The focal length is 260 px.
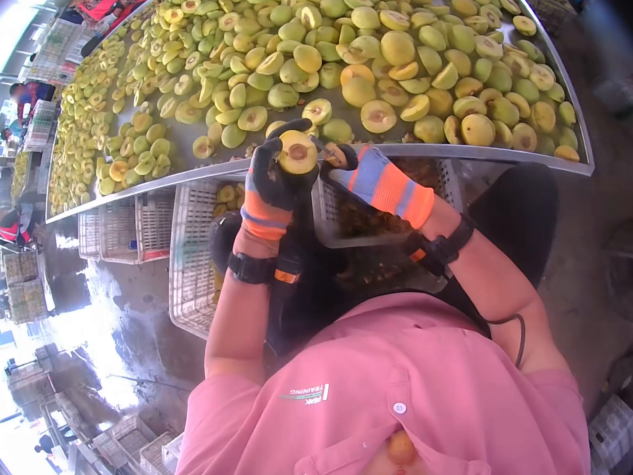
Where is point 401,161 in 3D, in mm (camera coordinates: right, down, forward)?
(260, -233, 731)

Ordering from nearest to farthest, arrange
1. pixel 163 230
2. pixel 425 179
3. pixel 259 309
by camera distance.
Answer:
pixel 259 309, pixel 425 179, pixel 163 230

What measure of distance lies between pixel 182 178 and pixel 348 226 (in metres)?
0.50

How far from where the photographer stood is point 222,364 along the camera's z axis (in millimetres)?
319

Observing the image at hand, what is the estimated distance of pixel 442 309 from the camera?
1.154 feet

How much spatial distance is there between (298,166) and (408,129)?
0.23 m

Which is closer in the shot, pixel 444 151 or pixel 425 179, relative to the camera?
pixel 444 151

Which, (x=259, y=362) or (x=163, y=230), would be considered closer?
(x=259, y=362)

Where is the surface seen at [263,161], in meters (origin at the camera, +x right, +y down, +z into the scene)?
(-0.061, -0.090, 0.288)

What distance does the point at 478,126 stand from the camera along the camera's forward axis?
32.9 cm

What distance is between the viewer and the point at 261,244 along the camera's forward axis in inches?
13.09

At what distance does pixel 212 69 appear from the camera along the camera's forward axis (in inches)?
18.00

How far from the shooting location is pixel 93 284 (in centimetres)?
144.5

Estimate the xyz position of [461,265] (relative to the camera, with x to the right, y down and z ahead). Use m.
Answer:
(0.177, 0.031, 0.277)

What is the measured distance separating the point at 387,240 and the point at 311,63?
419mm

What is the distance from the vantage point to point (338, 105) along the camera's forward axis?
45.1 centimetres

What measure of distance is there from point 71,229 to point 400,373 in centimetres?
266.8

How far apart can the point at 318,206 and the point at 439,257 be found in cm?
36.3

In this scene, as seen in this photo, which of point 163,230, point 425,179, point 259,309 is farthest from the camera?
point 163,230

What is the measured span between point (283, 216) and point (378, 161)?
140mm

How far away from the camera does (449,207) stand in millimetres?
279

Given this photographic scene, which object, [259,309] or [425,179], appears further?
[425,179]

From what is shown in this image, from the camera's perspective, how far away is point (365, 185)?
28.7cm
